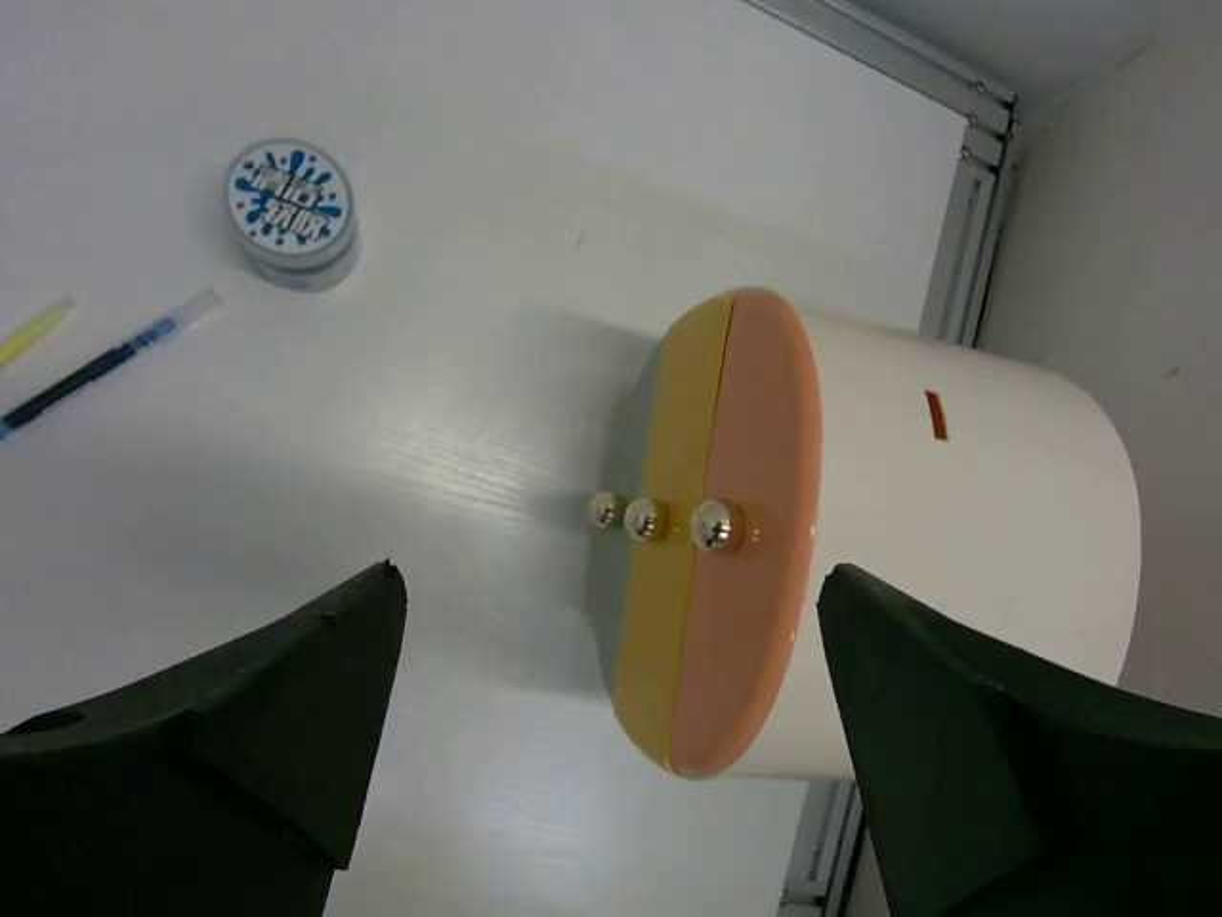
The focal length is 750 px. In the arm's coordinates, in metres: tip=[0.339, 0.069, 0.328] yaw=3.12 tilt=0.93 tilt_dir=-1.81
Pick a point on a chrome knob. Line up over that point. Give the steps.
Chrome knob: at (715, 520)
Where the gripper would land: (465, 526)
Error right in the image ≈ 0.079 m
Error up in the image ≈ 0.008 m
Image right, in the arm's axes = (cos(yaw), sin(yaw)) = (cos(3.12), sin(3.12)) = (-1.000, 0.022)
Image up, in the arm's axes = (-sin(yaw), cos(yaw)) = (-0.022, -1.000)
Move = error right · image right + error up · image up = 0.079 · (-1.000, 0.022) + 0.008 · (-0.022, -1.000) = (-0.079, -0.006) m
New position = tip + move = (0.339, 0.069) + (-0.079, -0.006) = (0.260, 0.063) m
Distance to move = √((-0.079)² + (-0.006)²) = 0.079 m
Already lined up (within 0.02 m)? 0.079 ≥ 0.02, so no
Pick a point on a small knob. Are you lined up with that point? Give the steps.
Small knob: at (646, 516)
Where the gripper would land: (465, 526)
Error right in the image ≈ 0.075 m
Error up in the image ≈ 0.008 m
Image right, in the arm's axes = (cos(yaw), sin(yaw)) = (cos(3.12), sin(3.12)) = (-1.000, 0.022)
Image up, in the arm's axes = (-sin(yaw), cos(yaw)) = (-0.022, -1.000)
Move = error right · image right + error up · image up = 0.075 · (-1.000, 0.022) + 0.008 · (-0.022, -1.000) = (-0.075, -0.006) m
New position = tip + move = (0.339, 0.069) + (-0.075, -0.006) = (0.264, 0.063) m
Distance to move = √((-0.075)² + (-0.006)²) = 0.075 m
Lined up (within 0.02 m)? 0.075 ≥ 0.02, so no
